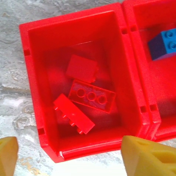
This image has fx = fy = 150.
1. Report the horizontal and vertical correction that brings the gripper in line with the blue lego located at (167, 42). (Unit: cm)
right: 13.3, then up: 4.4
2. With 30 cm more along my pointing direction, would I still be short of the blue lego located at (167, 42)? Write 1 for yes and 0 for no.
0
